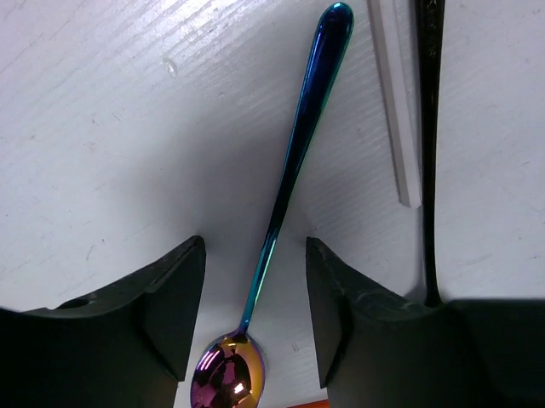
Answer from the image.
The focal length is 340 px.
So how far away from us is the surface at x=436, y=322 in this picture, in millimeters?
38 mm

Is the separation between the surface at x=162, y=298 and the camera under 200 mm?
yep

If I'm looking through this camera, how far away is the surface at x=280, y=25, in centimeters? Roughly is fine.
11 cm

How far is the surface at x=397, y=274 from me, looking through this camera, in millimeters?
158 mm

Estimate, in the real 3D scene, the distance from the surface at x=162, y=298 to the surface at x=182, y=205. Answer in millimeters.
58 mm

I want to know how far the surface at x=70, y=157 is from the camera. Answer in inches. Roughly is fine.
5 in

